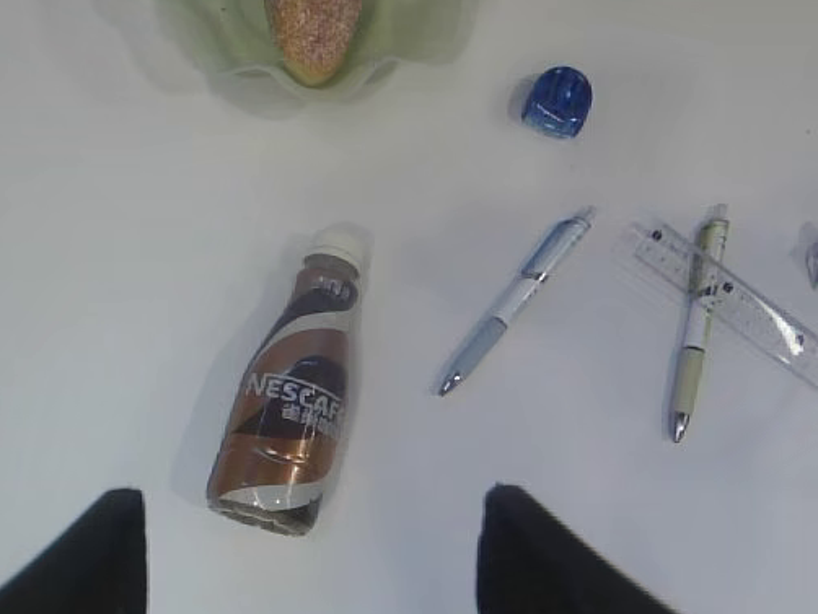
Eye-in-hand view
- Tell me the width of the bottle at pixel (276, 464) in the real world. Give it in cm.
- 5.3 cm.
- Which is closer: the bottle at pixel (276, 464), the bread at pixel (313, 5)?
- The bottle.
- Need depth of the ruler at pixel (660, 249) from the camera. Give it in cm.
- 47.8 cm.
